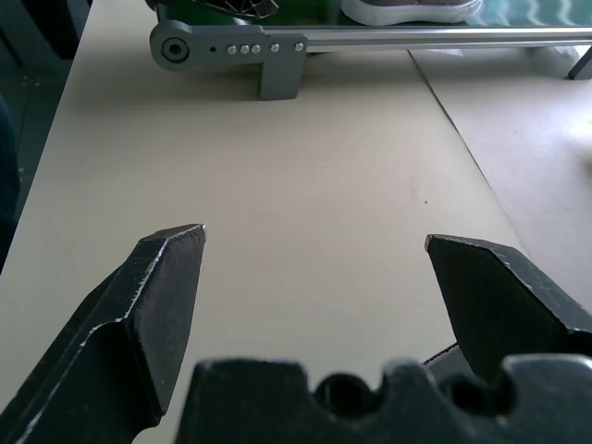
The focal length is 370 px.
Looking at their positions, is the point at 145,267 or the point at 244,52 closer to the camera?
the point at 145,267

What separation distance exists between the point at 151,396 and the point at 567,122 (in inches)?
20.82

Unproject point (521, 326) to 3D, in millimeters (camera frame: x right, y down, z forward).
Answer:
(42, 19, 66)

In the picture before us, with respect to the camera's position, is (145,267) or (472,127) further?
(472,127)

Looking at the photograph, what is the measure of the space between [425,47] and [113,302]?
399 millimetres

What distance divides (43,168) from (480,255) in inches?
11.63

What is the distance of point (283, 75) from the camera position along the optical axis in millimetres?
335

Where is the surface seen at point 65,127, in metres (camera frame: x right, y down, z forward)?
(-0.186, -0.077, 0.297)

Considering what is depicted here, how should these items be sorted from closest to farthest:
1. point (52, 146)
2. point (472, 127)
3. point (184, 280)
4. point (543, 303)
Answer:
1. point (543, 303)
2. point (184, 280)
3. point (52, 146)
4. point (472, 127)

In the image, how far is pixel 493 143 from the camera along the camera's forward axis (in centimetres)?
38.4

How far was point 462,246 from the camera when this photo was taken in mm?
86

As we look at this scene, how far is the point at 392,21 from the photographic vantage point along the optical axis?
1.155 feet

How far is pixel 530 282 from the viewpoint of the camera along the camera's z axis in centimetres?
6.7

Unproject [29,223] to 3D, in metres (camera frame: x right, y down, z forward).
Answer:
(-0.169, 0.002, 0.233)

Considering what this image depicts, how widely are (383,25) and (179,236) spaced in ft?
1.138

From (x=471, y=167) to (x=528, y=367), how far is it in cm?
34.3

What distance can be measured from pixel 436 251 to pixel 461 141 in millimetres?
322

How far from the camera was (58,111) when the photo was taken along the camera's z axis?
308mm

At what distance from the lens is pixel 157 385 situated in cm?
6.4

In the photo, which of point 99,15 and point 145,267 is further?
point 99,15

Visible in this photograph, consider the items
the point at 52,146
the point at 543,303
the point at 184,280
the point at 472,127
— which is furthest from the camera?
the point at 472,127

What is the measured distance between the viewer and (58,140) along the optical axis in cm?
28.7

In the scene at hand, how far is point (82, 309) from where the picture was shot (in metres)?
0.061
